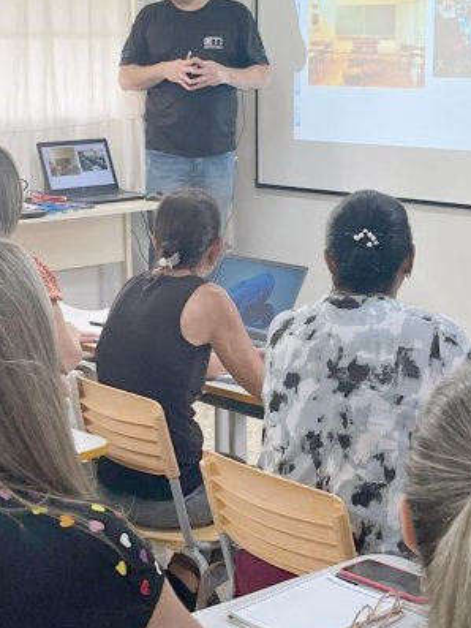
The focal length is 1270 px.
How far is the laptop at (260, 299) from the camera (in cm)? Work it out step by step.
Edges: (214, 276), (306, 276)
Real size: about 26.3 cm
Size in pixels = 306 - 214 = 92 px
Depth = focal length * real size / size in pixels = 1270 * 26.3 / 92 = 363.1 cm
